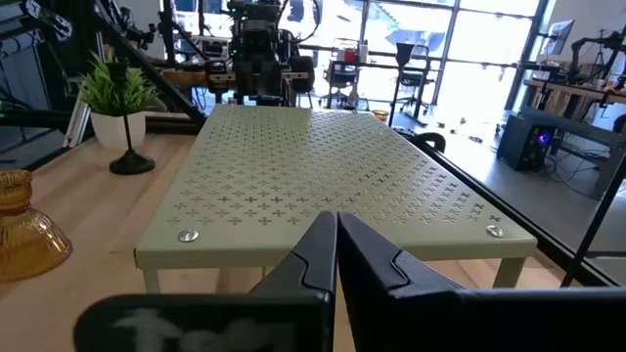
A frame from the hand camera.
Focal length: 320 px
In this image, the depth of the spot at pixel (563, 130) is roughly 3.083 m.
Out of the spot at pixel (417, 77) and the spot at pixel (89, 20), the one further from the camera is the spot at pixel (417, 77).
The spot at pixel (294, 165) lies at roughly 0.253 m from the camera.
As the crow flies, the spot at pixel (35, 148) to the spot at pixel (230, 89) is 0.384 m.
Along the depth axis, the spot at pixel (482, 99) lies beyond the spot at pixel (230, 89) by 3.690 m.
Relative to the camera, the spot at pixel (35, 148) sits at a depth of 0.583 m.
